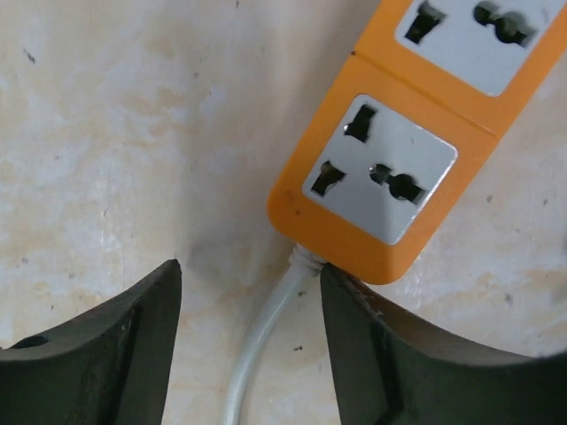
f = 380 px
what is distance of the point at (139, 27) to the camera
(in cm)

It's roughly 13.8 cm from the lens.

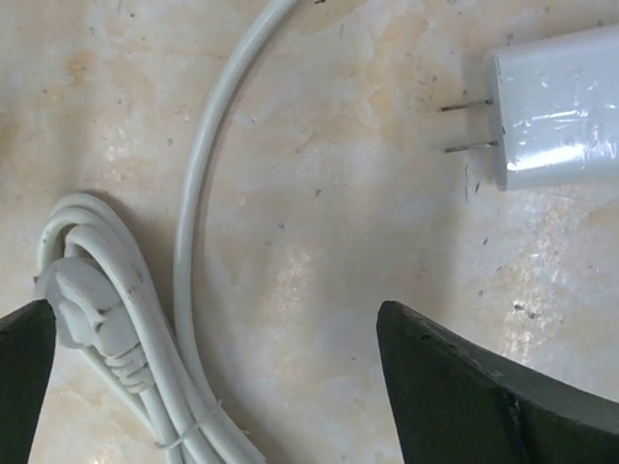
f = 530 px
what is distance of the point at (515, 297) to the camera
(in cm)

It's roughly 19.2 cm from the lens.

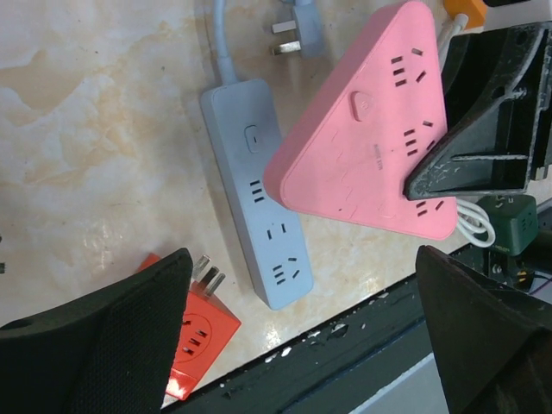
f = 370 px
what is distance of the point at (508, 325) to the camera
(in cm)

It's roughly 8.0 cm from the lens.

